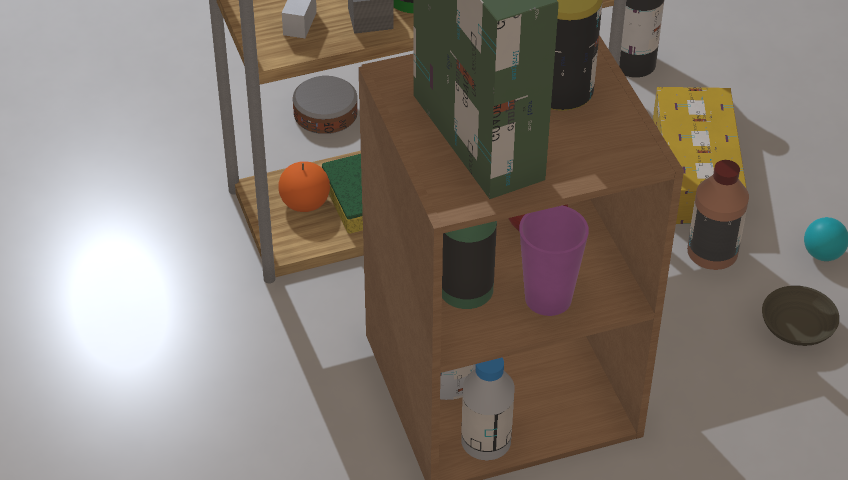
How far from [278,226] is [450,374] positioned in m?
0.343

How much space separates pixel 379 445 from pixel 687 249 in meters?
0.480

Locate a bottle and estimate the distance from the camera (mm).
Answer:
(487, 411), 1894 mm

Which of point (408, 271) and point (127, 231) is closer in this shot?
point (408, 271)

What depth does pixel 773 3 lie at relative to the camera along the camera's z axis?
2.529 meters

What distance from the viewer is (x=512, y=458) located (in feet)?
6.421

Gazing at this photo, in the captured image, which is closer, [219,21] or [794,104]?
[219,21]

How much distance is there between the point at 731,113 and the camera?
227.8cm

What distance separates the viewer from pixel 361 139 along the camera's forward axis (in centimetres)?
186.2

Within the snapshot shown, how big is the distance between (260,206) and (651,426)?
51.3cm

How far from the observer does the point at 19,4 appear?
2.520 metres

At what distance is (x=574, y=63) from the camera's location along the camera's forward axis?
1.704m

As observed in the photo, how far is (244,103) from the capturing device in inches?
93.53

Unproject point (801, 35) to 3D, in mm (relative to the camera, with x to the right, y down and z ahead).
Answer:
(526, -285, 2480)

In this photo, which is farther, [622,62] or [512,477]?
[622,62]

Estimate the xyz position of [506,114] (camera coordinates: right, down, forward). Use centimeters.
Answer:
(7.4, -11.3, 159.5)

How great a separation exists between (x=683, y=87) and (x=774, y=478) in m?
0.587

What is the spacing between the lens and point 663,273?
5.886ft
